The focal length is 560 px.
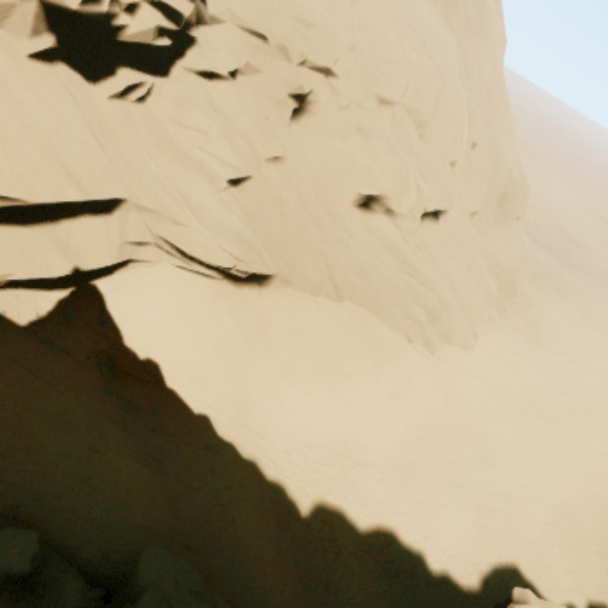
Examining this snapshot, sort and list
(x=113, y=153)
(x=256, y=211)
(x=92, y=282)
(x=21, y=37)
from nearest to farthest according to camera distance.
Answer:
(x=21, y=37)
(x=113, y=153)
(x=92, y=282)
(x=256, y=211)

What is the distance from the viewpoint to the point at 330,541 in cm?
2005

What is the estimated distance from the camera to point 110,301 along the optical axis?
19235 mm

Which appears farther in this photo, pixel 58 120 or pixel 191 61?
pixel 191 61

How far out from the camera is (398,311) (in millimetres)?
26616

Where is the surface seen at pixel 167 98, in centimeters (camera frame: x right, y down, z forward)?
(-436, -644, 1948)

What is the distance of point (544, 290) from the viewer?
4155cm

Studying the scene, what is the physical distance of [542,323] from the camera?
3756 cm

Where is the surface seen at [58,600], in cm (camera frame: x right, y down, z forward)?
(-549, 663, 1172)

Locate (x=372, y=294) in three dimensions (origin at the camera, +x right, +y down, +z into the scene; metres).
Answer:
(3.16, -0.27, 25.52)

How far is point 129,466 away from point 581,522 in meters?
23.2

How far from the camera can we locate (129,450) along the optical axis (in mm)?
16790

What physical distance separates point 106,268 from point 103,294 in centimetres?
91

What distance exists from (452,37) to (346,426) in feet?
62.0

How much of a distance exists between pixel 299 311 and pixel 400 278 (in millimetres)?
6115

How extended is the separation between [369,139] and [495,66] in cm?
1611

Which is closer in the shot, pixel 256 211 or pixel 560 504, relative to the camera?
pixel 256 211

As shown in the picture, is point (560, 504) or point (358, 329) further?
point (560, 504)

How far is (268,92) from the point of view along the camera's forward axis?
853 inches

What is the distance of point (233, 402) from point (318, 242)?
7.67m

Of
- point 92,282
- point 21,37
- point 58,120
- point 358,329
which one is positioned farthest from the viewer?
point 358,329

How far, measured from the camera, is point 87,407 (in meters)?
16.8

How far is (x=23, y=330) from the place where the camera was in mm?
16799
